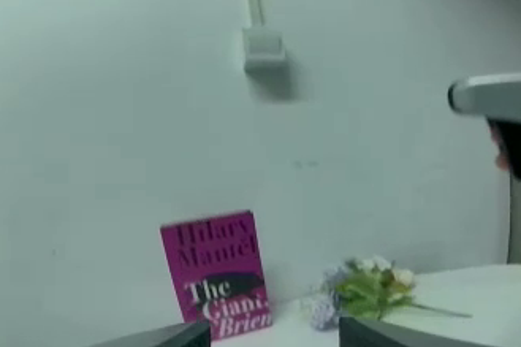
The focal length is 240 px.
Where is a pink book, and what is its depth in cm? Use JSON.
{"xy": [216, 271], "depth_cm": 40.3}
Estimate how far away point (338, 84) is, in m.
0.522
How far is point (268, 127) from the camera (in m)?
0.491
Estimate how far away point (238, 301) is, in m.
0.418
